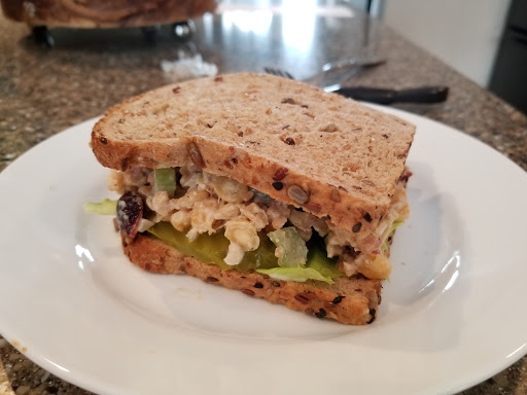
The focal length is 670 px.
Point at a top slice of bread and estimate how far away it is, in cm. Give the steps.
Location: (267, 141)
Endpoints: (106, 113), (402, 166)
Apparent span = sqrt((402 - 106)**2 + (166 - 113)**2) = 301 px
Actual span ~ 12.1 cm
Distance from the camera = focal length * actual span / apparent span = 670 * 12.1 / 301 = 26.9 cm
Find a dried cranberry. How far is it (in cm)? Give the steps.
Location: (130, 213)
Endpoints: (129, 236), (131, 191)
Apparent span = sqrt((131 - 129)**2 + (236 - 191)**2) = 45 px
Actual span ~ 1.8 cm
Distance from the camera = focal length * actual span / apparent span = 670 * 1.8 / 45 = 26.8 cm
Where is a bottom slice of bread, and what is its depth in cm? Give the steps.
Location: (261, 286)
Endpoints: (124, 249), (377, 309)
Apparent span = sqrt((377 - 124)**2 + (309 - 249)**2) = 260 px
Actual span ~ 9.8 cm
Distance from the camera = focal length * actual span / apparent span = 670 * 9.8 / 260 = 25.3 cm
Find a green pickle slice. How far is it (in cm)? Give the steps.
Location: (251, 258)
Endpoints: (148, 229), (342, 273)
Apparent span = sqrt((342 - 148)**2 + (273 - 229)**2) = 199 px
Actual span ~ 7.7 cm
Distance from the camera = focal length * actual span / apparent span = 670 * 7.7 / 199 = 25.9 cm
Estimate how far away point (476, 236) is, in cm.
26.9
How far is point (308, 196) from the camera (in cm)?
24.0
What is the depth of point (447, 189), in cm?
30.3
